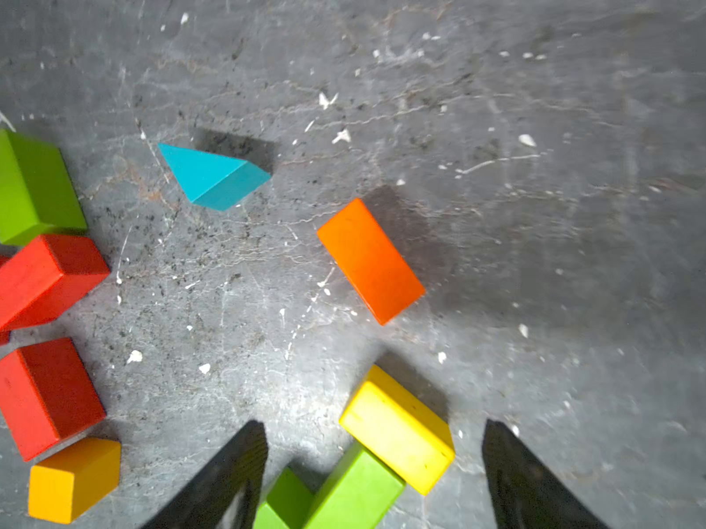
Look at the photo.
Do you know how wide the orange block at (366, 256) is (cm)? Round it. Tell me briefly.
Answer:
The width of the orange block at (366, 256) is 3cm.
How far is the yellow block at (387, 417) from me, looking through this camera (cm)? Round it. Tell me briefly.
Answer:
From the lens, the yellow block at (387, 417) is about 16cm away.
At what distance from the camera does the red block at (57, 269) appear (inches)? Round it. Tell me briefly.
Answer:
The camera is separated from the red block at (57, 269) by 7in.
